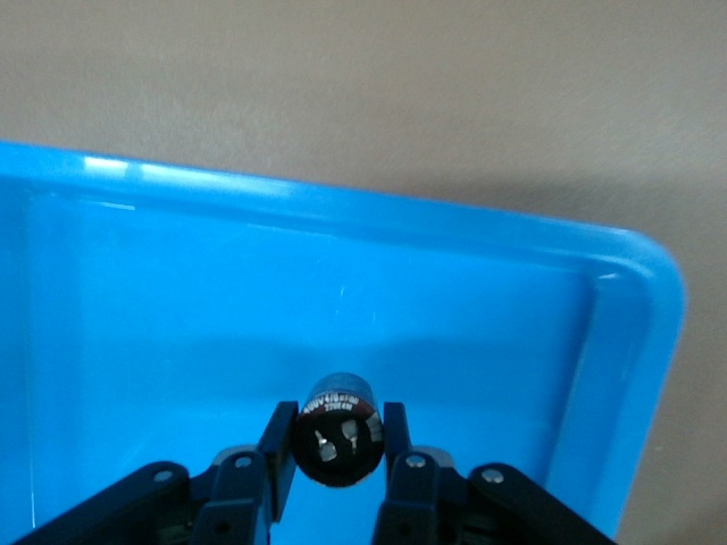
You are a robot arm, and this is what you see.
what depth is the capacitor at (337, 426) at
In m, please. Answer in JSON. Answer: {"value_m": 0.138}
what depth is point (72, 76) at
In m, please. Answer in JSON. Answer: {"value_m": 0.202}
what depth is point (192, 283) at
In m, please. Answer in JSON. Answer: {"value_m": 0.219}
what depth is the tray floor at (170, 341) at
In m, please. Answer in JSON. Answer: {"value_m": 0.227}
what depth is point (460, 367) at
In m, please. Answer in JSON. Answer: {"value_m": 0.227}
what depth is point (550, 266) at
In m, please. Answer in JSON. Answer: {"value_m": 0.212}
